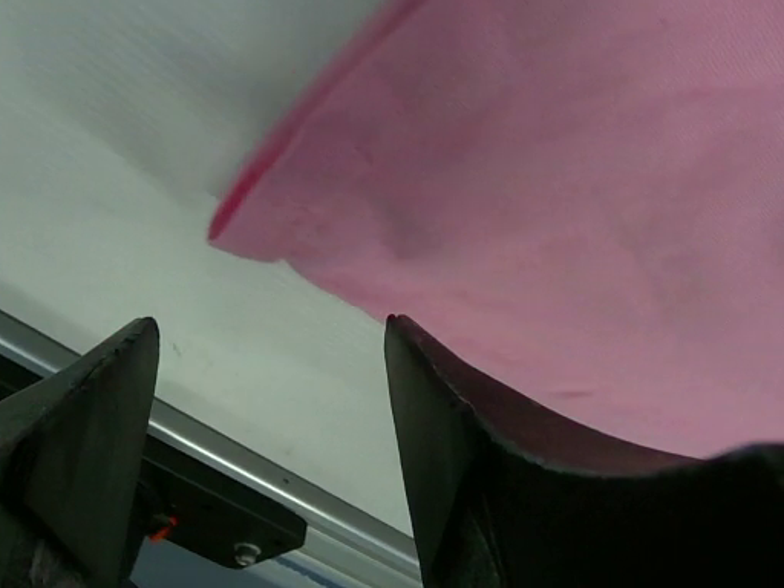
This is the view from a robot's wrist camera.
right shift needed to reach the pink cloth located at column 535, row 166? yes
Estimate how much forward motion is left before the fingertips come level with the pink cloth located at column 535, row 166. 2.5 cm
